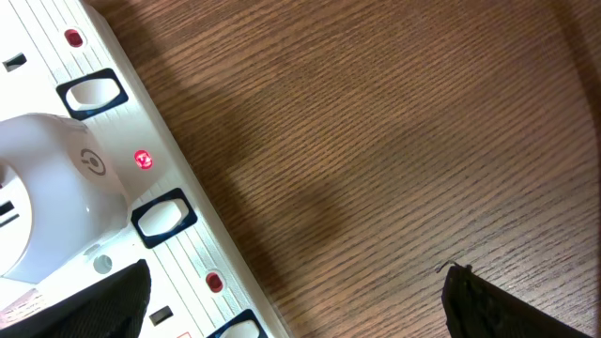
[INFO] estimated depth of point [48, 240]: 82mm
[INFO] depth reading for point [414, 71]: 137mm
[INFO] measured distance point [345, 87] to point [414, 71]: 32mm
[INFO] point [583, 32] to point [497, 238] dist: 100mm
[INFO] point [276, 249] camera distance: 136mm
